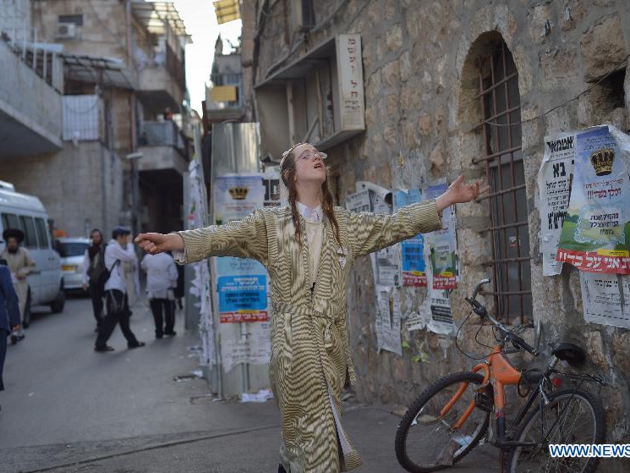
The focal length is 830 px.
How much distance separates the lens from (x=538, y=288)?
16.2 ft

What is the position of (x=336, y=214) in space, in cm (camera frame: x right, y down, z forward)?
(10, -10, 394)

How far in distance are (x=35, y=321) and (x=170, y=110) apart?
90.2ft

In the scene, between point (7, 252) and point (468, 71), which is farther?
point (7, 252)

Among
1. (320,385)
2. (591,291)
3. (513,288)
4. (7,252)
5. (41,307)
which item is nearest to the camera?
(320,385)

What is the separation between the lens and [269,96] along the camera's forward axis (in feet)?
34.5

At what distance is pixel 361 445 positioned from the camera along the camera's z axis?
605 centimetres

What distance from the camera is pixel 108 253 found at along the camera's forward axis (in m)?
12.8

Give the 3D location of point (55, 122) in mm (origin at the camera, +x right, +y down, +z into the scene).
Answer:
(-9450, -4156, 30026)

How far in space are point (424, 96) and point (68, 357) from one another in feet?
25.3

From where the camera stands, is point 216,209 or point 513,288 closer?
point 513,288

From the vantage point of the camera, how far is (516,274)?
18.6 feet

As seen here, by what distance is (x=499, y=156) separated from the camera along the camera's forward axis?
18.7ft

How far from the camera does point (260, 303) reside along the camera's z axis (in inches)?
331

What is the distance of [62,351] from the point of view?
42.0 ft

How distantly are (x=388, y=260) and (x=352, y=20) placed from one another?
2521mm

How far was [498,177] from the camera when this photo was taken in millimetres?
5810

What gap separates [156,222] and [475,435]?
42337 mm

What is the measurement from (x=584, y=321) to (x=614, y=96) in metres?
1.19

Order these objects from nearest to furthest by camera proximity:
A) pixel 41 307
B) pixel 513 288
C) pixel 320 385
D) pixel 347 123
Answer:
pixel 320 385 → pixel 513 288 → pixel 347 123 → pixel 41 307

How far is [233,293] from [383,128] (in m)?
2.30

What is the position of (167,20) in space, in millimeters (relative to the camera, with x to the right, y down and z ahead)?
(-7695, -11212, 42977)

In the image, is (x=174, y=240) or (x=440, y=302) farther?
(x=440, y=302)
